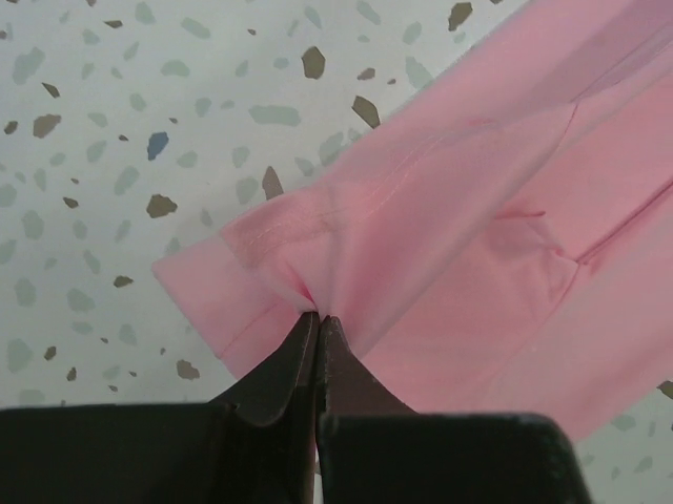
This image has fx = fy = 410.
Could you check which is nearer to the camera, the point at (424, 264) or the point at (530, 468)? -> point at (530, 468)
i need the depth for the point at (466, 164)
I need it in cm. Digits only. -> 24.2
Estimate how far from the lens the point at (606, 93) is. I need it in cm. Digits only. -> 24.1
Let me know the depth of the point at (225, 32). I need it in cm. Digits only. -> 24.7
